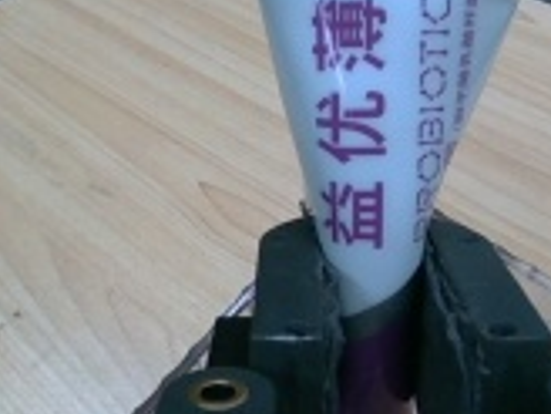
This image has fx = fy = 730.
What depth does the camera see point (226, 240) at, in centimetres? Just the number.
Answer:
26.2
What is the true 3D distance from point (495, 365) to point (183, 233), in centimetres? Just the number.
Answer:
20.0
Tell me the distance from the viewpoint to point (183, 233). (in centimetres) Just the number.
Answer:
26.5
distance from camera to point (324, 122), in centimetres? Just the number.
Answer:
8.1
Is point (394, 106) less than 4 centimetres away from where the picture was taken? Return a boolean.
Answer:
false
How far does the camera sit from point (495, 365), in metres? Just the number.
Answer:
0.073
